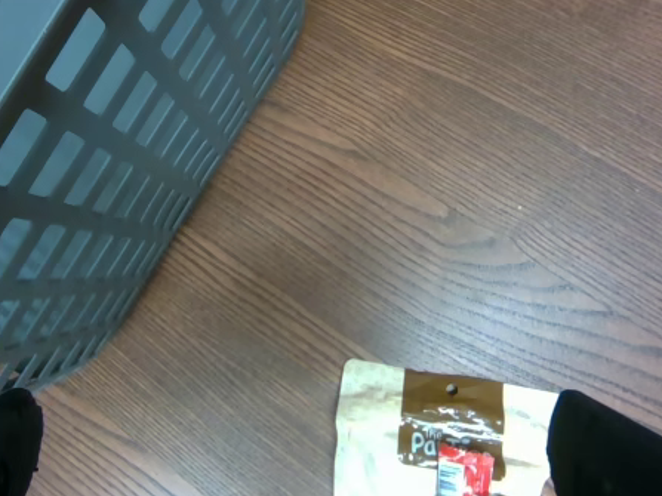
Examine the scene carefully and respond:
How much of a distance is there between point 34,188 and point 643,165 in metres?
0.398

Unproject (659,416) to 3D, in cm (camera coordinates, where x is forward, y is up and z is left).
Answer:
(35.6, -11.9, -23.0)

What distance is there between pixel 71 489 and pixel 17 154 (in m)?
0.330

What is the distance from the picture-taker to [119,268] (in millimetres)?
281

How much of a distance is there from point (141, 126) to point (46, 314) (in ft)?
0.335

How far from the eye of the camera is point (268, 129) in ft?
1.263

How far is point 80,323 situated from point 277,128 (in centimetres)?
20.9

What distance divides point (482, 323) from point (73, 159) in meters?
0.297

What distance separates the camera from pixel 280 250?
0.375m

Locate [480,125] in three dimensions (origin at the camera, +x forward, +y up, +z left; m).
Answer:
(0.380, 0.095, -0.114)

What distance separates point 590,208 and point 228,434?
321mm

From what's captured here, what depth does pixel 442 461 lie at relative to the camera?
0.327 meters

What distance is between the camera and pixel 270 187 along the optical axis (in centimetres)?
38.0

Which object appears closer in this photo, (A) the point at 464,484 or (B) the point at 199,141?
(B) the point at 199,141

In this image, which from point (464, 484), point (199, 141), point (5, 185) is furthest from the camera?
point (464, 484)

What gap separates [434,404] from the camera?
348mm

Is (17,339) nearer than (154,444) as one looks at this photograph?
Yes

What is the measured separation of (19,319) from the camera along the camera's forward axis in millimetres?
201

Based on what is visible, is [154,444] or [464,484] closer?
[464,484]

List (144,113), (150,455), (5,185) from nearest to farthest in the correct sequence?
(5,185) → (144,113) → (150,455)

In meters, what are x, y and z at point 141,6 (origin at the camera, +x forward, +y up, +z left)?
(0.160, 0.083, 0.066)

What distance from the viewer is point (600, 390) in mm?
359

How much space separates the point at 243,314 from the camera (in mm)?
372
